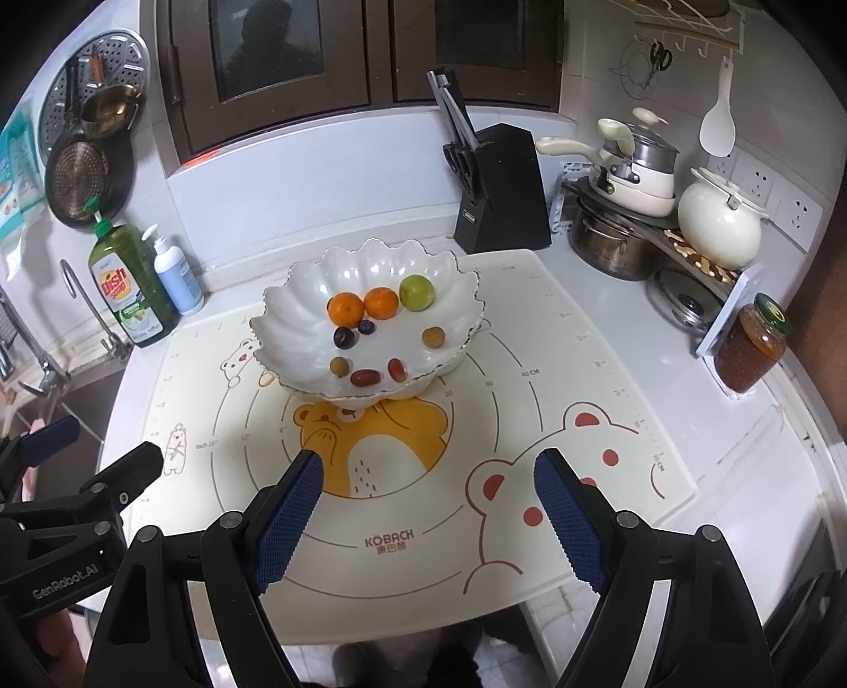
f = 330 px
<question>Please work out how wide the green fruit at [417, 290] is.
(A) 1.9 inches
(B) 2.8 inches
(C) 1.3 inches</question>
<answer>(A)</answer>
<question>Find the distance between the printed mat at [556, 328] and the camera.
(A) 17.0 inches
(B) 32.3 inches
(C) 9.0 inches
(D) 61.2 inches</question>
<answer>(A)</answer>
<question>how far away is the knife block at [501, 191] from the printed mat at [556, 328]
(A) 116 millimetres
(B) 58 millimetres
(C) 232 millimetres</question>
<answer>(C)</answer>
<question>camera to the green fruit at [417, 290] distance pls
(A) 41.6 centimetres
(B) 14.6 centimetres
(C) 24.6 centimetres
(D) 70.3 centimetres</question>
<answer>(A)</answer>
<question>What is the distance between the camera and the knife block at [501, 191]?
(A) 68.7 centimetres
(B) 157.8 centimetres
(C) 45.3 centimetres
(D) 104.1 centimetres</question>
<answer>(C)</answer>
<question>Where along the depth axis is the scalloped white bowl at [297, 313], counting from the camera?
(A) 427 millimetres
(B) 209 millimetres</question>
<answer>(A)</answer>
